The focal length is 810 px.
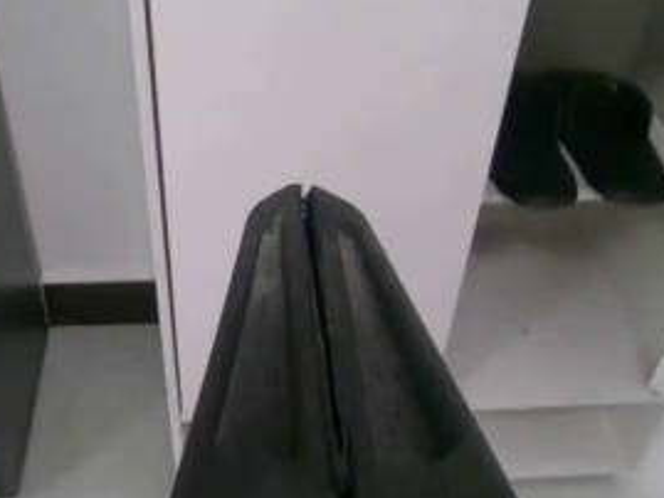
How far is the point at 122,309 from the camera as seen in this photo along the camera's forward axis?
957mm

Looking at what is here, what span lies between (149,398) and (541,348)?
41.9cm

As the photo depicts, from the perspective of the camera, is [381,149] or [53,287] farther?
[53,287]

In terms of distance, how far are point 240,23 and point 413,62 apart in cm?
11.1

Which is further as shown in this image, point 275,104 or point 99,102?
point 99,102

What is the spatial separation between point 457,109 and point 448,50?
0.145ft

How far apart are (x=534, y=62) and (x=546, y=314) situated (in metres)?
0.25

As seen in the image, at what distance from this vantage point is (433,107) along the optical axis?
1.747 ft

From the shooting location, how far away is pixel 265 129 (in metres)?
0.53

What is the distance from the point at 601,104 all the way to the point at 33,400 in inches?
25.66

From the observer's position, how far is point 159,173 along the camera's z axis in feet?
1.75

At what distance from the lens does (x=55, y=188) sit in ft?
2.75

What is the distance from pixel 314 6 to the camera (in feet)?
1.56

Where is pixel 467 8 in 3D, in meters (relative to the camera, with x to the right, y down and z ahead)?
(0.079, -0.144, 0.492)

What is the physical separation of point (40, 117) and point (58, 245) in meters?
0.17

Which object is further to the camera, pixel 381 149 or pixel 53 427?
pixel 53 427

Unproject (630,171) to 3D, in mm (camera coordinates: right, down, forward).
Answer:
(240, -63, 685)

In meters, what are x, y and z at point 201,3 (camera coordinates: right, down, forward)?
(-0.077, -0.144, 0.464)

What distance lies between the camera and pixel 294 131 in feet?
1.74

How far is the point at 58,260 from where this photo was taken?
90.0 cm

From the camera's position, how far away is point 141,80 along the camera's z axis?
1.588ft
